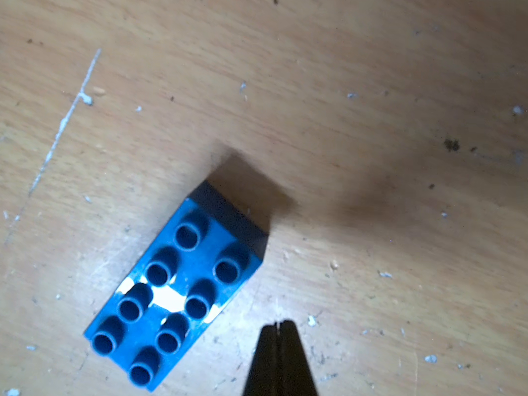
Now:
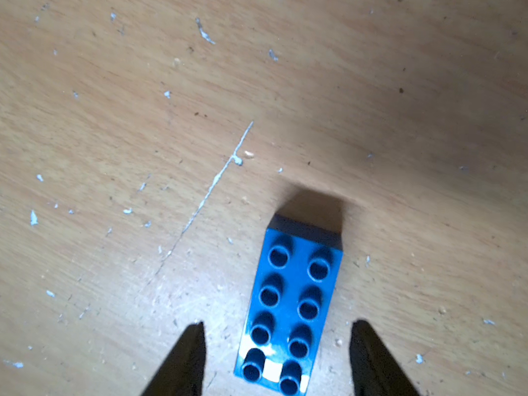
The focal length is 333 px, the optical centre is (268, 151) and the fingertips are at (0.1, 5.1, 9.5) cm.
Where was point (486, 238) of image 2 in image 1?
[380, 178]
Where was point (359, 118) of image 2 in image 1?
[227, 39]
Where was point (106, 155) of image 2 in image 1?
out of view
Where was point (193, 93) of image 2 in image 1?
[22, 14]
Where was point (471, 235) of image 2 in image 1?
[363, 176]
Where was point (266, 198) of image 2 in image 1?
[126, 145]
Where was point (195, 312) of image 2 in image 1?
[56, 286]
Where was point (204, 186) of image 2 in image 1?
[49, 133]
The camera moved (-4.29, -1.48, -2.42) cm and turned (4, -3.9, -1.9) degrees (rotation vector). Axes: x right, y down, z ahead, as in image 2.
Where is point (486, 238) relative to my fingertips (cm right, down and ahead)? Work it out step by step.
In image 1: (380, 178)
Lens distortion: small
Corrected for the turn = (380, 178) rotated by (-4, 3.9, 1.9) degrees = (406, 207)
Shift in x = 406 − 486 = -80 px
Pixels from centre = 406 − 268 = 138 px
Depth = (focal length × move right − pixels from centre × move ahead) ÷ shift = (333 × (-4.29) − 138 × (-2.42)) ÷ (-80) = (-1428.57 − (-333.96)) ÷ (-80) = -1094.61 ÷ (-80) = 13.7 cm
Right of the camera ≈ 8.9 cm
Down from the camera ≈ 3.4 cm
Offset = (right, down, depth) − fingertips = (8.9, 3.4, 13.7) − (0.1, 5.1, 9.5) = (8.8, -1.7, 4.2) cm
Between the fingers? no
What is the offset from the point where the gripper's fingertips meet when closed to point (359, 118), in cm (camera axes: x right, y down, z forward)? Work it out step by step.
In image 1: (227, 39)
Lens distortion: small
Corrected for the turn = (227, 39) rotated by (-4, 3.9, 1.9) degrees = (254, 64)
Shift in x = 254 − 359 = -105 px
Pixels from centre = 254 − 268 = -14 px
Depth = (focal length × move right − pixels from centre × move ahead) ÷ shift = (333 × (-4.29) − (-14) × (-2.42)) ÷ (-105) = (-1428.57 − 33.88) ÷ (-105) = -1462.45 ÷ (-105) = 13.9 cm
Right of the camera = (x − centre x) × depth ÷ focal length = (359 − 268) × 13.9 ÷ 333 = 3.8 cm
Down from the camera = (y − centre y) × depth ÷ focal length = (118 − 151) × 13.9 ÷ 333 = -1.4 cm
Offset = (right, down, depth) − fingertips = (3.8, -1.4, 13.9) − (0.1, 5.1, 9.5) = (3.7, -6.5, 4.4) cm
Between the fingers? no
